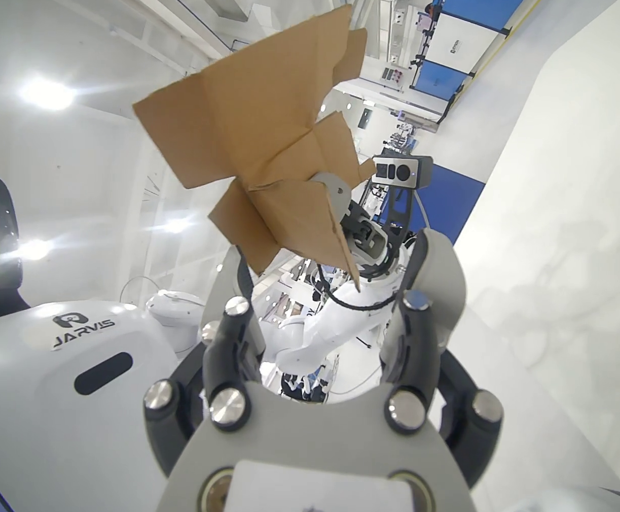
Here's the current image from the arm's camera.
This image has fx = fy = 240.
### Of the two, the point at x=56, y=152 and the point at x=499, y=361, which is closest to the camera?
a) the point at x=499, y=361
b) the point at x=56, y=152
a)

### What is the distance between the point at x=56, y=152 and the point at x=499, y=361, measured point to point?
a) 290.6 cm
b) 458.9 cm
b)

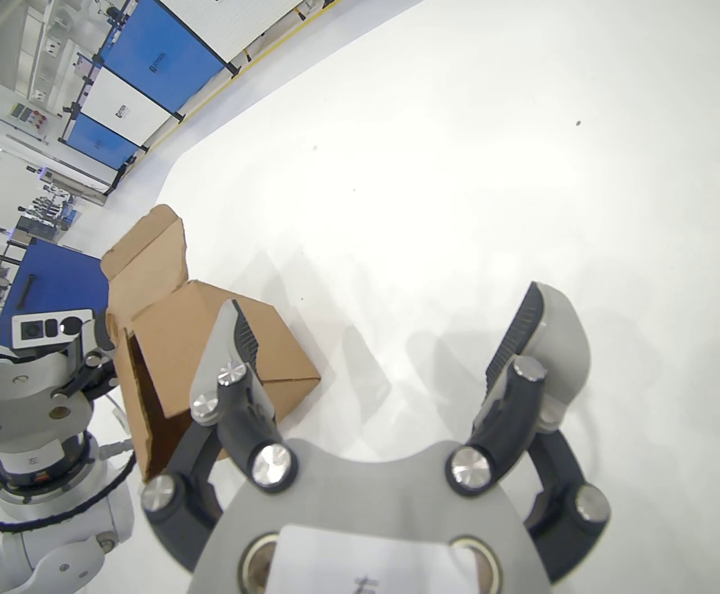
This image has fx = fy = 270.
### Of the two, the point at x=357, y=196 and the point at x=589, y=88, which is closest to the camera?
a) the point at x=589, y=88
b) the point at x=357, y=196
a)

### What is the distance between the point at x=535, y=384 and the point at x=554, y=457, measured point to point?
2.2 cm.

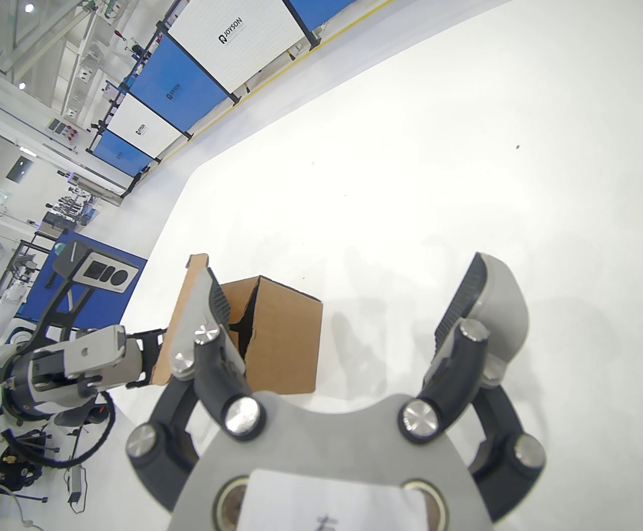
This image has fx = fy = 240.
### Of the two, the point at x=462, y=40 and the point at x=213, y=95, which is closest to the camera?
a) the point at x=462, y=40
b) the point at x=213, y=95
a)

### What is the distance between the point at x=566, y=251 and the point at x=514, y=294, measured point to point?
a) 18.8 cm
b) 11.7 cm
c) 7.3 cm
d) 30.1 cm
b)

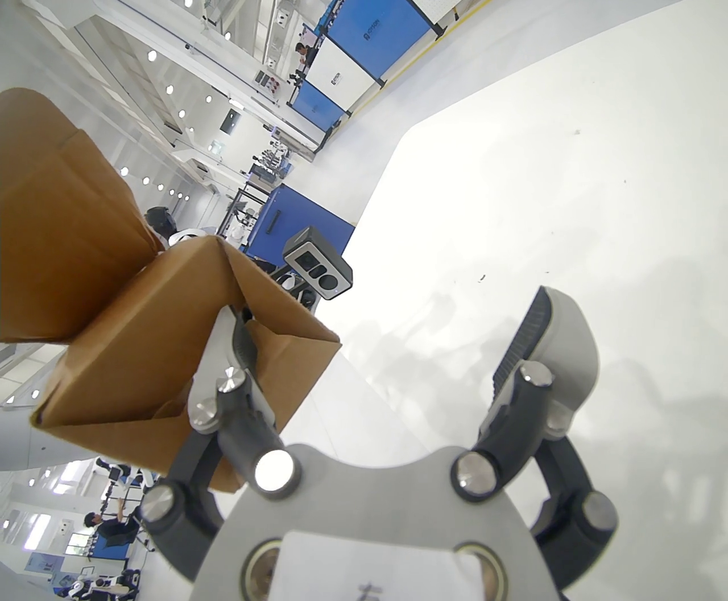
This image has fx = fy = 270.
### Of the two, the point at x=274, y=176 and the point at x=371, y=87, which is closest to the camera?
a) the point at x=274, y=176
b) the point at x=371, y=87
b)

### What is the distance between the point at x=542, y=175 and the point at x=274, y=176, measured point to point?
a) 1273.7 cm
b) 313.5 cm
c) 631.9 cm
c)

